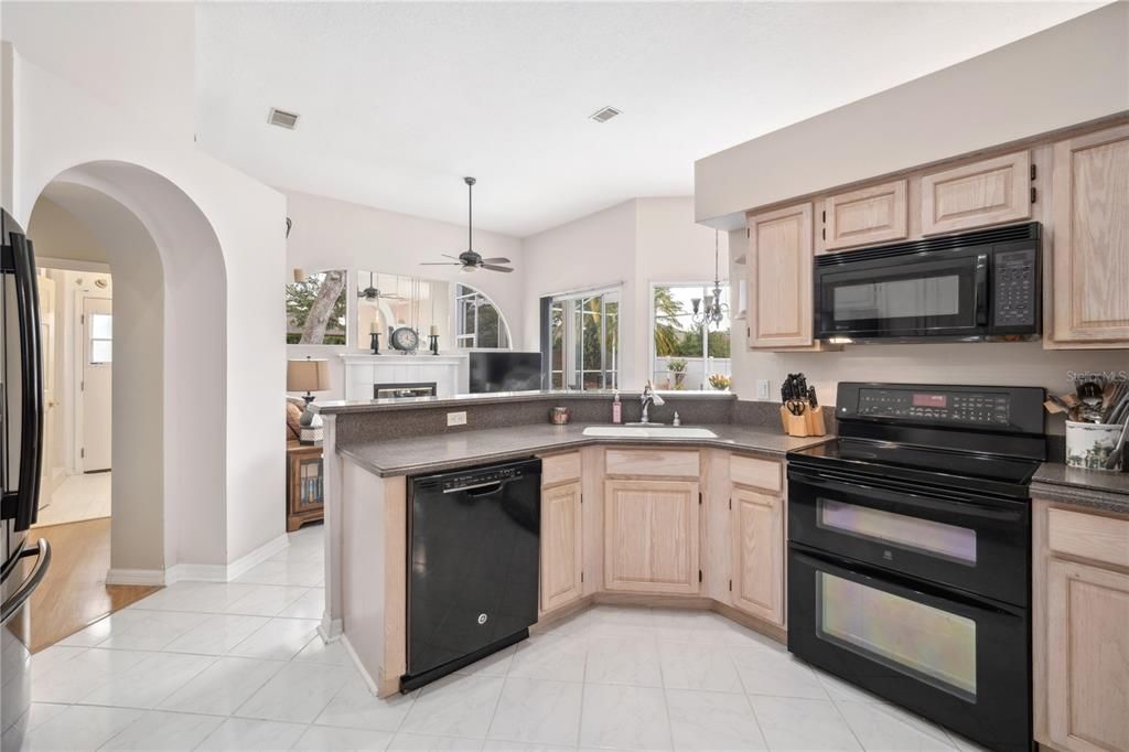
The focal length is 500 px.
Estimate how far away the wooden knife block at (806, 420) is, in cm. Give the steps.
Edges: (781, 421), (825, 421)
Actual size ~ 22.7 cm
Apparent size = 825 - 781 = 44 px
Distance from the camera = focal length * actual size / apparent size = 500 * 22.7 / 44 = 258.0 cm
